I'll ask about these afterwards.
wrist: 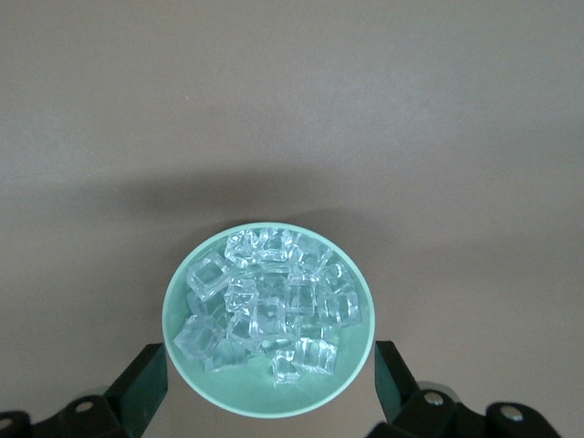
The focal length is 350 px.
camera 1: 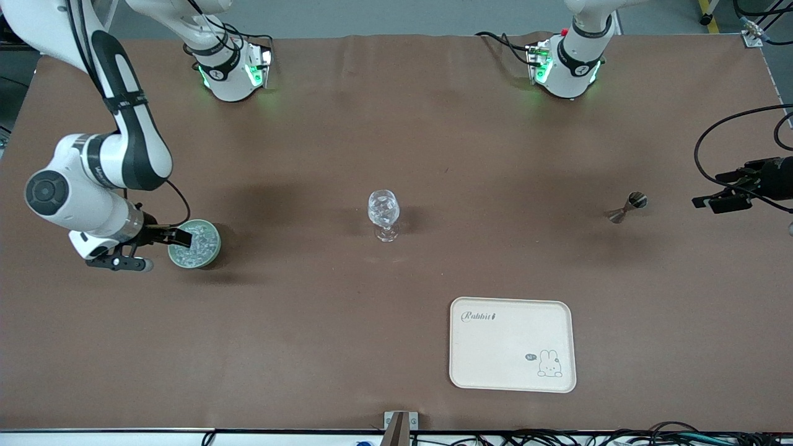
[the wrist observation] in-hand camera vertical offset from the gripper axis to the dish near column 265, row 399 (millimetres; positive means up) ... -74
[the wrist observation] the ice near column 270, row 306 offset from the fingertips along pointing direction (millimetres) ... 76
